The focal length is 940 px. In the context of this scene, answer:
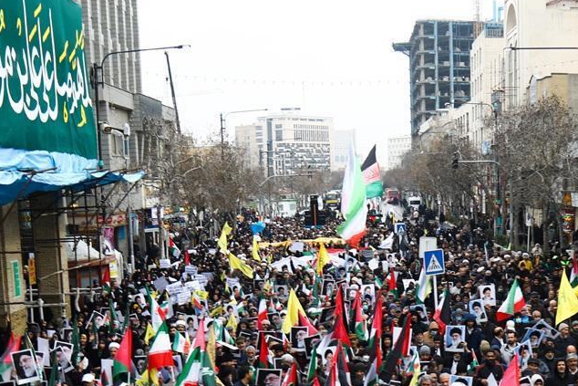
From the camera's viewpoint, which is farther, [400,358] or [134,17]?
[134,17]

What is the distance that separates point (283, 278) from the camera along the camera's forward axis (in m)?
25.7

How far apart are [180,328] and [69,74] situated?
1105 cm

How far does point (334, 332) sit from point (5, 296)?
10734mm

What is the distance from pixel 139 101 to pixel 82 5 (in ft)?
18.5

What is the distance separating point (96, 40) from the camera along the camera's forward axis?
47.9 m

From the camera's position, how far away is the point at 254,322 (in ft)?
59.6

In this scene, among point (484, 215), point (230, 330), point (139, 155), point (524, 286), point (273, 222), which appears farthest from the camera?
point (273, 222)

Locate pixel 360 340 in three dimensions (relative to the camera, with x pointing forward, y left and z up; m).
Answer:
(16.03, -1.22, -2.53)

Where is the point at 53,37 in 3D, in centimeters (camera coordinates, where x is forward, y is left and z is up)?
(2405, 608, 400)

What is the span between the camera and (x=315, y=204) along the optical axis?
37392 mm

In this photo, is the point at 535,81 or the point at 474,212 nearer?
the point at 535,81

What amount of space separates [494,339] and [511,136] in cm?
2346

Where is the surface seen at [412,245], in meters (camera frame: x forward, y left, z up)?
(38.94, -5.08, -2.16)

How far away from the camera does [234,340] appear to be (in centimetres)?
1684

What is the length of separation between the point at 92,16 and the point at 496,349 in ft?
124

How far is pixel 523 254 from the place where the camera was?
35.0m

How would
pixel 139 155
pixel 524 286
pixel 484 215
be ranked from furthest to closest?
pixel 484 215 → pixel 139 155 → pixel 524 286

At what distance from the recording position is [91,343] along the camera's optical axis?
17955 mm

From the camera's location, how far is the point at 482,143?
56.5 m

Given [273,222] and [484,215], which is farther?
[273,222]

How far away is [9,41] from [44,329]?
21.1ft

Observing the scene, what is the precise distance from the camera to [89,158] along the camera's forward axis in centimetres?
2692
